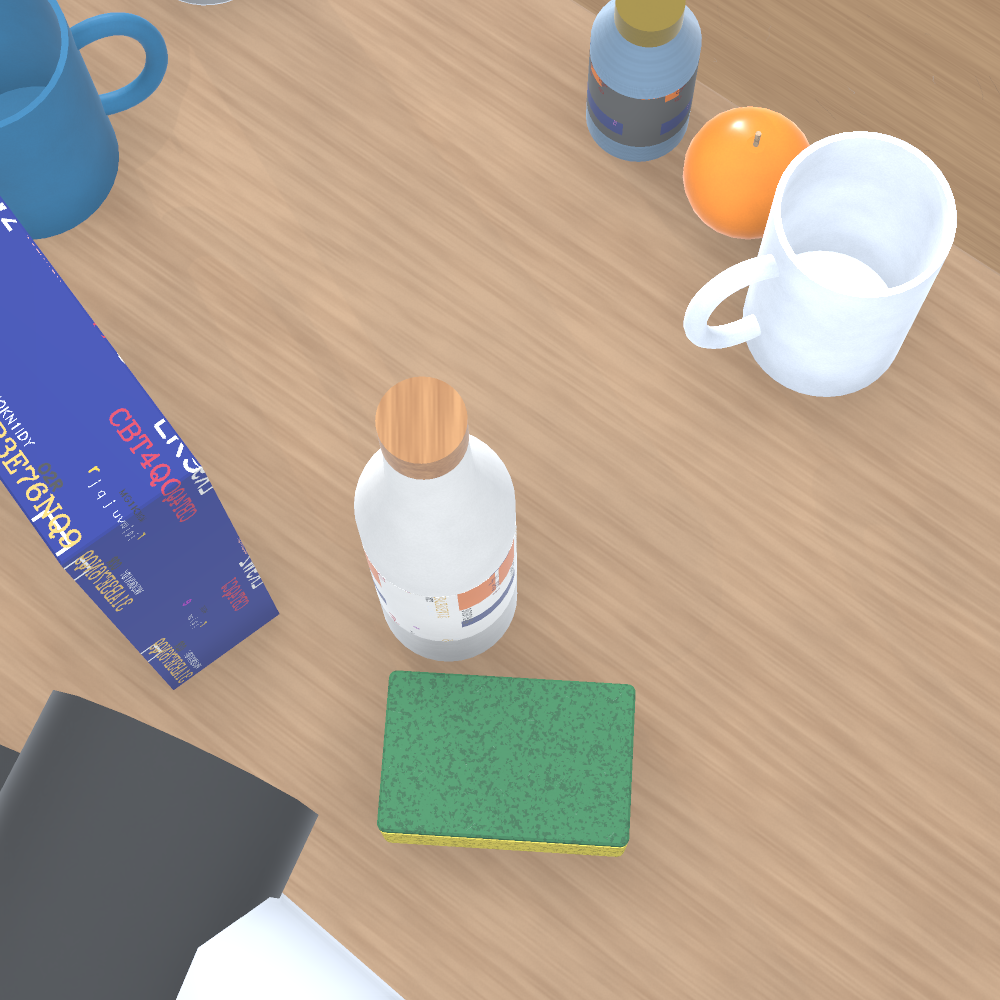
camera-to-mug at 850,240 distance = 33.9 in
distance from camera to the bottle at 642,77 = 32.5 in
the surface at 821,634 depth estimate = 32.6 in
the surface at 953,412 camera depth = 33.7 in
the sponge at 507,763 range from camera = 30.4 in
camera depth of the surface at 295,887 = 31.4 in
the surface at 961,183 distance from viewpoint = 57.9 in
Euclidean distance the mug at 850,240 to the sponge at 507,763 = 11.4 in
